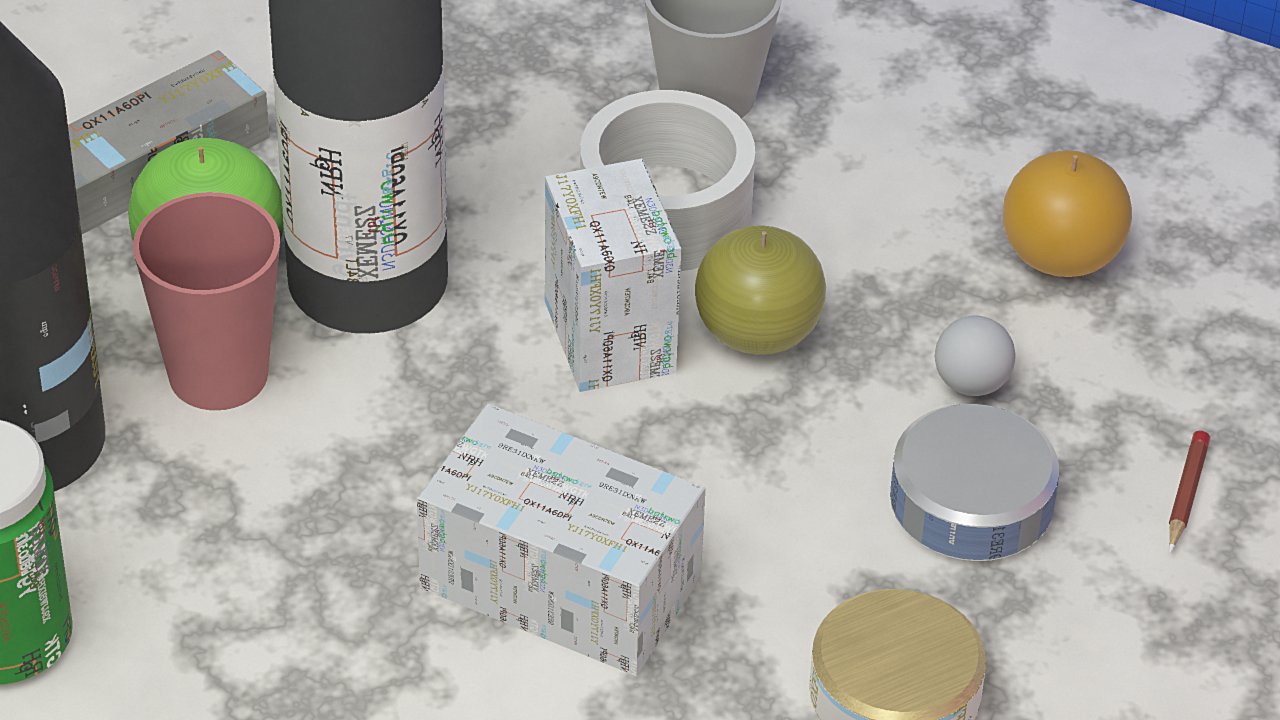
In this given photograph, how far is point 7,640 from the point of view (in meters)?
1.765

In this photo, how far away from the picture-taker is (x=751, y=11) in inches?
82.22

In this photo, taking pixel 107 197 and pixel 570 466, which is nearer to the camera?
pixel 570 466

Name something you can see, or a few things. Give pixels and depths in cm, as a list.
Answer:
- box [611,274]: 188.2 cm
- can [896,660]: 177.2 cm

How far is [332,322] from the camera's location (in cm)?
196.6

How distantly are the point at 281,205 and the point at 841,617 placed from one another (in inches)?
15.81

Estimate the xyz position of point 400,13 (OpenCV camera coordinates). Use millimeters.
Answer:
(-119, -173, 1814)

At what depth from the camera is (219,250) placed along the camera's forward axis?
1920 mm

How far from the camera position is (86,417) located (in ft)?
6.137

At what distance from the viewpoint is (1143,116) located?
2102mm

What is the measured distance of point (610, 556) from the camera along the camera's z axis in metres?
1.769

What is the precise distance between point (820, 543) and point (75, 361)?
391 mm

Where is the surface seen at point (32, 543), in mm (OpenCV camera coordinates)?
(-289, 87, 1730)

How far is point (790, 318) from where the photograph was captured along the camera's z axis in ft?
6.311

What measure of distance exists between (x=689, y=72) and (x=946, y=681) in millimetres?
446

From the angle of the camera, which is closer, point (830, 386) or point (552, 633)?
point (552, 633)

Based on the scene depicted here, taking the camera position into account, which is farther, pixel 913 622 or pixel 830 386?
pixel 830 386

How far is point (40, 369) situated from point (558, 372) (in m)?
0.288
